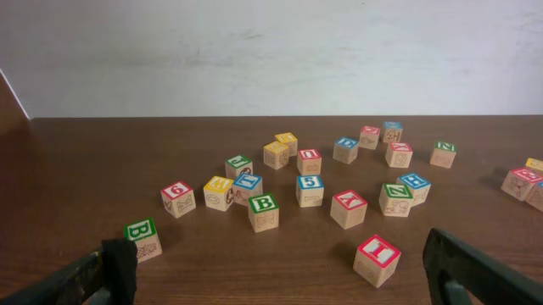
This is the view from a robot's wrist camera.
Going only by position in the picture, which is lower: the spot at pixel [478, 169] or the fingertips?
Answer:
The fingertips are lower in the picture.
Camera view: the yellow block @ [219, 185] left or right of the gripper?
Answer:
Left, I think.
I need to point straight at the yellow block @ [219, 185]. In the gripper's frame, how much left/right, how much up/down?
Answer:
Move the gripper 2.7 inches left and 4.8 inches down.
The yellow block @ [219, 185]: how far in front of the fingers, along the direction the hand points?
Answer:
Looks like 9.1 inches.
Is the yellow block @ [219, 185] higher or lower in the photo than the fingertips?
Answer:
In the photo, the yellow block @ [219, 185] appears higher than the fingertips.
